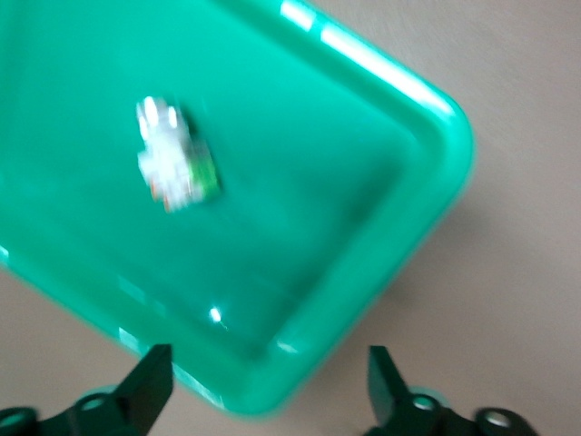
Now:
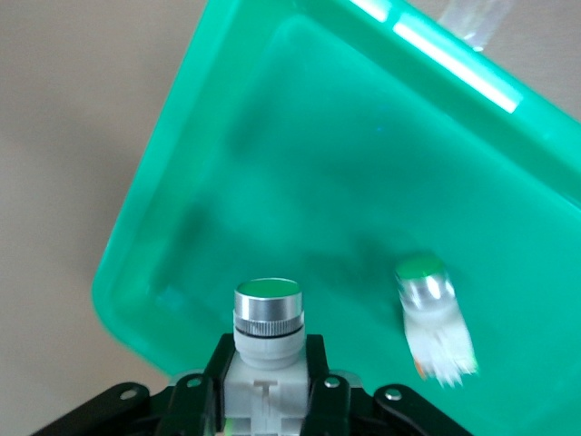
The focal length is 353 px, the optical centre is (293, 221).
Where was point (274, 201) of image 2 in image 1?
[57, 81]
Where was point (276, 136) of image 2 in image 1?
[44, 15]
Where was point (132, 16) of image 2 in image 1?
out of view
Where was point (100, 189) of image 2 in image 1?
out of view
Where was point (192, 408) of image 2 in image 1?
on the gripper
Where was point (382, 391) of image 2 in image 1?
on the gripper
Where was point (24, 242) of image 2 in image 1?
out of view
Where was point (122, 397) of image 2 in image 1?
on the gripper
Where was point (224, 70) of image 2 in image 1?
out of view
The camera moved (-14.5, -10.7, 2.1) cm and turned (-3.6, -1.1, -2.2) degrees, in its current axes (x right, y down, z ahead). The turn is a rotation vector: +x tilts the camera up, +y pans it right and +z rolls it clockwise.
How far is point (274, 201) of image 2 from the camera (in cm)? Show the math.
Same point in image 1: (57, 81)
Lens distortion: small
Corrected for the turn = (57, 81) rotated by (3.6, 1.1, 2.2) degrees = (66, 48)
Disparity in x = 66 − 274 = -208 px
Pixels from centre = 66 − 293 = -227 px
Depth = (focal length × move right − pixels from centre × move ahead) ÷ disparity = (353 × (-14.5) − (-227) × 2.1) ÷ (-208) = (-5118.5 − (-476.7)) ÷ (-208) = -4641.8 ÷ (-208) = 22.3 cm
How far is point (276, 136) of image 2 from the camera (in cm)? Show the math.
Same point in image 1: (44, 15)
Lens distortion: small
Corrected for the turn = (44, 15) rotated by (3.6, 1.1, 2.2) degrees = (53, -23)
Disparity in x = 53 − 276 = -223 px
Pixels from centre = 53 − 293 = -240 px
Depth = (focal length × move right − pixels from centre × move ahead) ÷ disparity = (353 × (-14.5) − (-240) × 2.1) ÷ (-223) = (-5118.5 − (-504)) ÷ (-223) = -4614.5 ÷ (-223) = 20.7 cm
